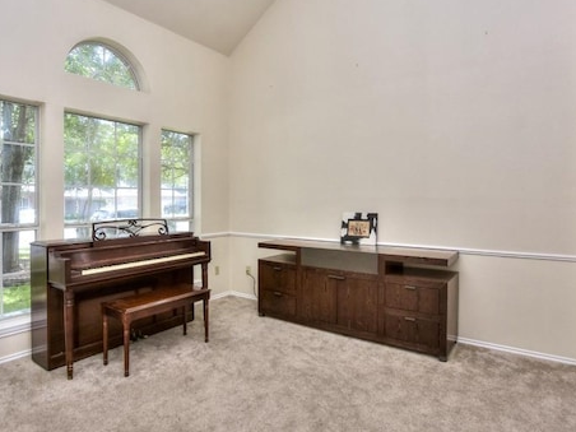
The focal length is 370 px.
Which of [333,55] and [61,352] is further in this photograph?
[333,55]

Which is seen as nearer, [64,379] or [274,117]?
[64,379]

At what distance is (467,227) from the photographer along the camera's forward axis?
328 centimetres

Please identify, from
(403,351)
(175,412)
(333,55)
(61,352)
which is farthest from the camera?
(333,55)

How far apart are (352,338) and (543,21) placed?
9.51ft

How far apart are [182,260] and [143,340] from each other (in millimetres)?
768

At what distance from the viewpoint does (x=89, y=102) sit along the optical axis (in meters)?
3.14

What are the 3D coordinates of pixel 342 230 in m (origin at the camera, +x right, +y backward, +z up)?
(0.53, -3.85, -0.14)

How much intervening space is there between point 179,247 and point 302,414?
1763 mm

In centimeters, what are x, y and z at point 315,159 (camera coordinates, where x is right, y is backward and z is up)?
(28, -402, 60)

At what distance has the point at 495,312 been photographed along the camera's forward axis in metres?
3.22

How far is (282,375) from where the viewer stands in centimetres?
264

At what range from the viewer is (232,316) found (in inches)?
153

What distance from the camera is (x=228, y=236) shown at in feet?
15.5

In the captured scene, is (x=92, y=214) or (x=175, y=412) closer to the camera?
(x=175, y=412)

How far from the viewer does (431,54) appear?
3.35 m

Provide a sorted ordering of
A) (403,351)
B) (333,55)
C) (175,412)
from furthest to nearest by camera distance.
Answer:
(333,55)
(403,351)
(175,412)

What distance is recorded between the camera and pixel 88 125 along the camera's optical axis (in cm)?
326

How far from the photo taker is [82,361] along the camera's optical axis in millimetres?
2748

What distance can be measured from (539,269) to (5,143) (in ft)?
13.9

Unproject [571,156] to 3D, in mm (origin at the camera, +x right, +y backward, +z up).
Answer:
(2051, -2909, 443)

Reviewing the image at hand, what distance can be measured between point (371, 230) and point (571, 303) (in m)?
1.56

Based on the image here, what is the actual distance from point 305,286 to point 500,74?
2.41 metres
